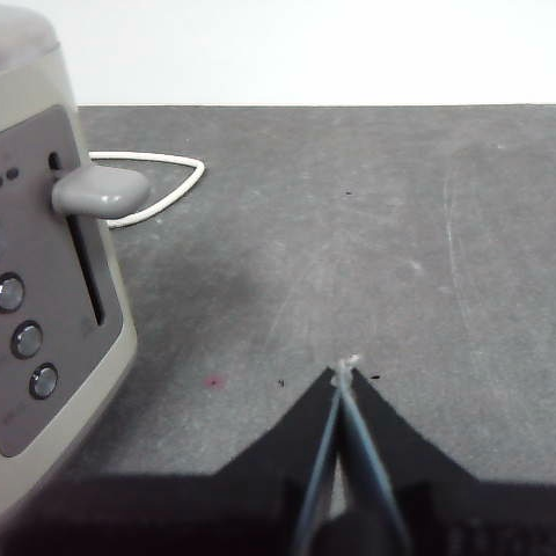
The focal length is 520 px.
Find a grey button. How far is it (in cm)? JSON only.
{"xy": [28, 336], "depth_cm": 18.9}
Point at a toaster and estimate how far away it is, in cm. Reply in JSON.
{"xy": [53, 329], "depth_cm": 20.2}
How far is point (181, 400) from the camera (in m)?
0.276
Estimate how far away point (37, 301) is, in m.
0.192
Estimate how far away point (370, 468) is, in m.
0.089
